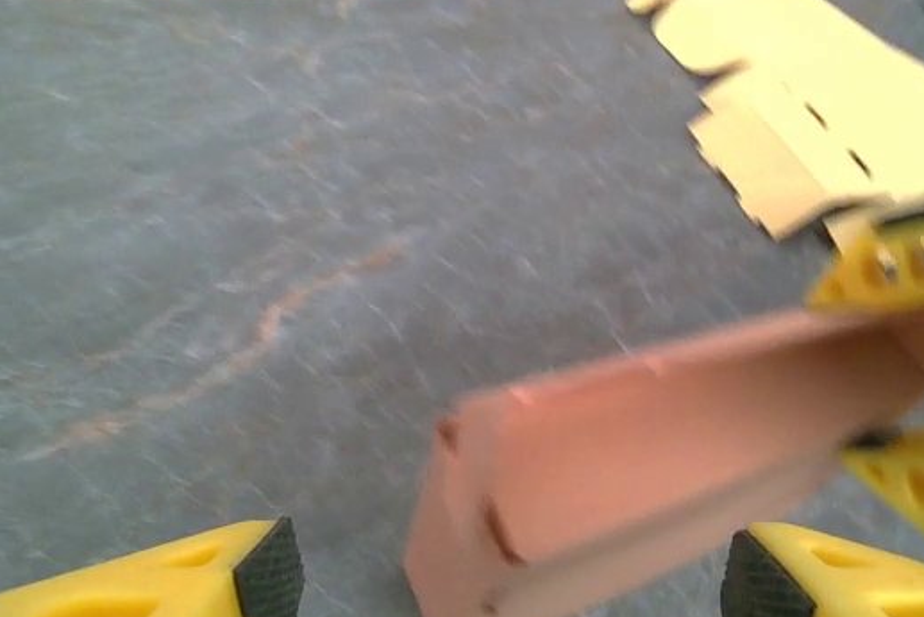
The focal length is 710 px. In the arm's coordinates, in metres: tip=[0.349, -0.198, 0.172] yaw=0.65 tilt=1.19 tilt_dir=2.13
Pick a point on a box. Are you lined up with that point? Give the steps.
Box: pixel (656, 437)
Going straight down, the gripper lands: below the picture
Gap right in the picture ≈ 0.047 m
Gap up in the picture ≈ 0.051 m
Picture right, in the arm's axes = (cos(yaw), sin(yaw)) = (cos(0.65), sin(0.65)) = (0.796, 0.605)
Picture up, in the arm's axes = (-sin(yaw), cos(yaw)) = (-0.605, 0.796)
Move = gap right × picture right + gap up × picture up = 0.047 × (0.796, 0.605) + 0.051 × (-0.605, 0.796) = (0.007, 0.069) m
Target = tip + move = (0.349, -0.198) + (0.007, 0.069) = (0.356, -0.129) m
Length of the move = √(0.007² + 0.069²) = 0.069 m
Lined up (within 0.02 m)? 0.069 ≥ 0.02, so no
